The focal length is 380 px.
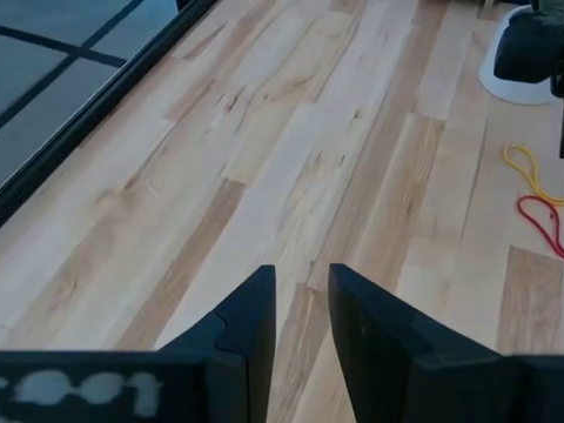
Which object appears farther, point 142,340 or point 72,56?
point 72,56

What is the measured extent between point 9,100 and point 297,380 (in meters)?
2.133

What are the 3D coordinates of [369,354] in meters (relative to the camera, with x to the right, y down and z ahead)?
(0.017, 0.028, 0.074)

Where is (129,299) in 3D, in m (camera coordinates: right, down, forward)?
(-0.142, 0.081, 0.348)

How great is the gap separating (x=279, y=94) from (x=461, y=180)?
0.807 feet

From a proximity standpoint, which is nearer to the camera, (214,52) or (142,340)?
(142,340)

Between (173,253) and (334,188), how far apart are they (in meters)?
0.180

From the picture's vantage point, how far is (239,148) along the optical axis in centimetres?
44.9

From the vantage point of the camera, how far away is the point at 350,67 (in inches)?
20.75

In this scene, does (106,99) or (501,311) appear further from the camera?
(106,99)

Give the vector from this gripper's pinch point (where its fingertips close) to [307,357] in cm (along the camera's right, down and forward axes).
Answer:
(1.4, 10.1, 20.6)

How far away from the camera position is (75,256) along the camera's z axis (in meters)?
0.374

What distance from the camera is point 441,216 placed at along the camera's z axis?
38.8cm

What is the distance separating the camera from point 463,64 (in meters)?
0.522

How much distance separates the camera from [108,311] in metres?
0.342

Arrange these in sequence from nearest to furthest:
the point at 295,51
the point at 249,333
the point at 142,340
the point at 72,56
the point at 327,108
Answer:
the point at 249,333 → the point at 142,340 → the point at 327,108 → the point at 295,51 → the point at 72,56

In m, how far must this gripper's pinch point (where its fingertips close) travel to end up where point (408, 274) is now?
0.271

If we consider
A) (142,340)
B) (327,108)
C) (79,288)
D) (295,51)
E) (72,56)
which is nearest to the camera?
(142,340)

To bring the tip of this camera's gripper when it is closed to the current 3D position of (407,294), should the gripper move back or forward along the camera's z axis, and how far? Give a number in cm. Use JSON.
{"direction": "forward", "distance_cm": 23.4}

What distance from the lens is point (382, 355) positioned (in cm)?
6.8

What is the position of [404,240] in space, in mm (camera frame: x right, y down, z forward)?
(119, 28, 374)

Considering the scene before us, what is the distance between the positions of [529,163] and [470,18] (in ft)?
0.957

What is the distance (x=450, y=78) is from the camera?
508 mm

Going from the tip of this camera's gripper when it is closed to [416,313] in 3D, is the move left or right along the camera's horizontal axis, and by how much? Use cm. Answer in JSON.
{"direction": "right", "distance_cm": 2.0}

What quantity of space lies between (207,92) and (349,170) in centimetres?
22.5

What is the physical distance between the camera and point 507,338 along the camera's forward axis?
0.319m

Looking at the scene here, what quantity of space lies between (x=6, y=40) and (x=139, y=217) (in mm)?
2436
